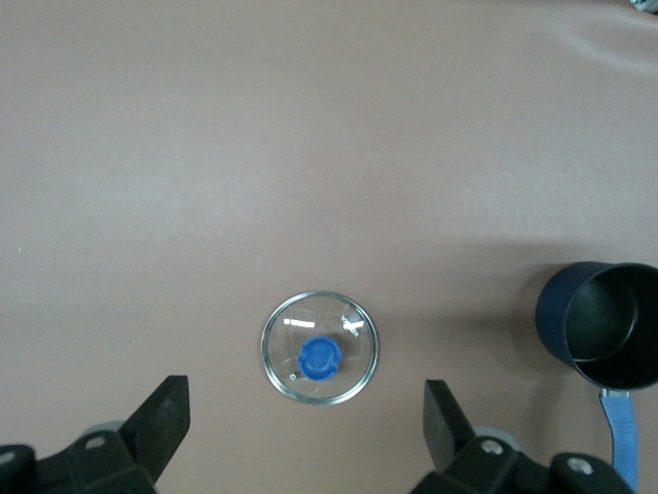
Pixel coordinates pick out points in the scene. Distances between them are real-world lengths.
<question>So how far is the spot at <279, 74> from the spot at <630, 381>?</question>
<answer>63.7cm.</answer>
<question>Determine the distance from the spot at <572, 439> to the spot at <351, 413>.</question>
<answer>34.1cm.</answer>
<question>I'd like the distance from the camera to the spot at <279, 74>.</question>
<answer>56.6cm.</answer>
<question>Can you estimate how far the spot at <78, 106> is from the spot at <506, 214>?</question>
<answer>63.6cm.</answer>
<question>Checking: how far is the spot at <78, 106> from my camera right now?</question>
<answer>56.3cm.</answer>
<question>How far away from the viewer does the spot at <351, 413> sit?</question>
<answer>59.6cm.</answer>
